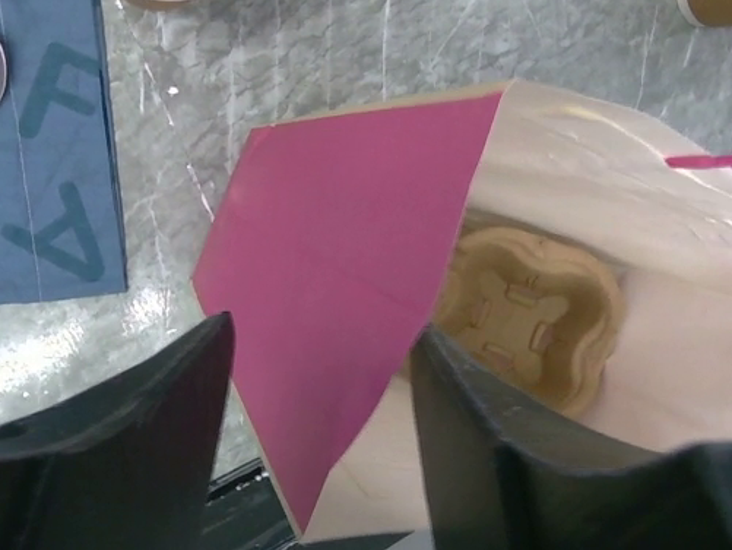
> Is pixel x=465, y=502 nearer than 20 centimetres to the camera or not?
yes
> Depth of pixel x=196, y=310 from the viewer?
Estimated at 37.6 centimetres.
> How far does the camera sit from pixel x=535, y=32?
Roughly 42.4 centimetres.
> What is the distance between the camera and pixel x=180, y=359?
Somewhere near 10.8 centimetres.
